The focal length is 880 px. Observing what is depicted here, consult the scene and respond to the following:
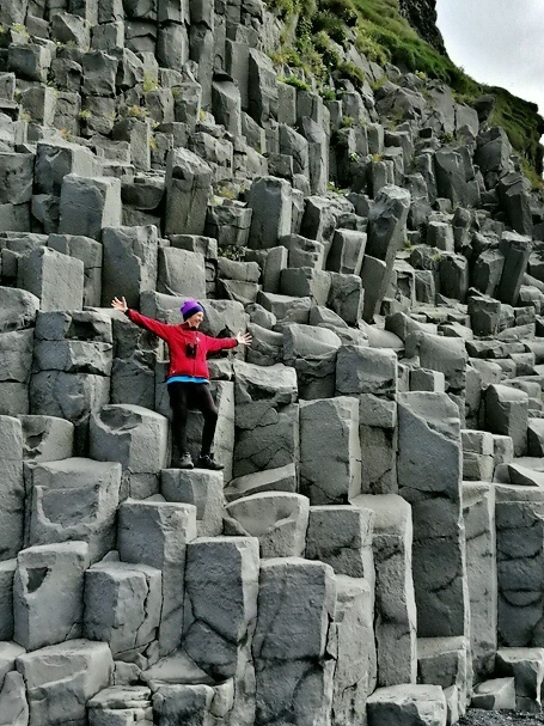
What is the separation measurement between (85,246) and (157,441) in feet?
10.2

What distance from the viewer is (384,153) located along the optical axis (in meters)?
27.7

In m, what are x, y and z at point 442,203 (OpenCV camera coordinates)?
(5.19, -4.83, 26.93)

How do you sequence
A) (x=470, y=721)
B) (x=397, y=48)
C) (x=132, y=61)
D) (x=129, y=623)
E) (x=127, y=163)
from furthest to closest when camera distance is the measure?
(x=397, y=48)
(x=132, y=61)
(x=127, y=163)
(x=470, y=721)
(x=129, y=623)

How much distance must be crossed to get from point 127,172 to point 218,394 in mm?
5708

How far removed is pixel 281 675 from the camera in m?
8.23

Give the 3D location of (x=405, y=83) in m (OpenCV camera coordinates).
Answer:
(4.98, -10.42, 33.06)

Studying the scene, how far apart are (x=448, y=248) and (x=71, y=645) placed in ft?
58.7

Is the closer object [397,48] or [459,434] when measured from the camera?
[459,434]

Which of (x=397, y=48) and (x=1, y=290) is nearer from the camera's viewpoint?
(x=1, y=290)

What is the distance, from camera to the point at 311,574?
8.32 metres

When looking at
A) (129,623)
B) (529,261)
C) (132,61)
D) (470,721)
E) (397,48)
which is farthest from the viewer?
(397,48)

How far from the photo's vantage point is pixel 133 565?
8.34 meters

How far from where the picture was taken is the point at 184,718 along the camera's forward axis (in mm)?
7692

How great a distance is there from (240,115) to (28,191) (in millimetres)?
12202

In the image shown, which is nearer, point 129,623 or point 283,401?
point 129,623

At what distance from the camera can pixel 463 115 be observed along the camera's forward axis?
112 feet

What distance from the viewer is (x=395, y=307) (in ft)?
56.3

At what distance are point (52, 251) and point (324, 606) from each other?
512 centimetres

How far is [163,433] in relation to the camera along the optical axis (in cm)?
923

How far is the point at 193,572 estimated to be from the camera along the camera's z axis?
8.30m

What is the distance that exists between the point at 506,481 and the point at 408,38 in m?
29.8

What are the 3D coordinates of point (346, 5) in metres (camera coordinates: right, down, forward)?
(2.69, -12.98, 32.24)
